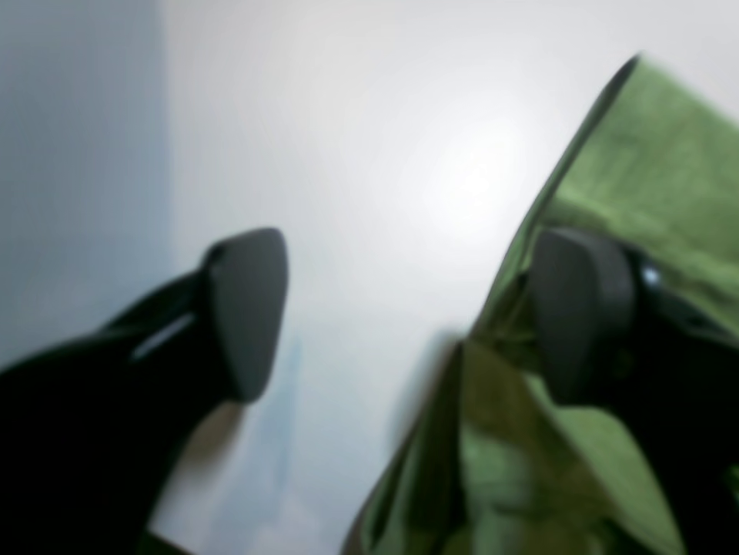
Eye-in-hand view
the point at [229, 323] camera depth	79 mm
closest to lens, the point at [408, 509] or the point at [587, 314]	the point at [587, 314]
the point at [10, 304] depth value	140 mm
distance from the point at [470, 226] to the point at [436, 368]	53 mm
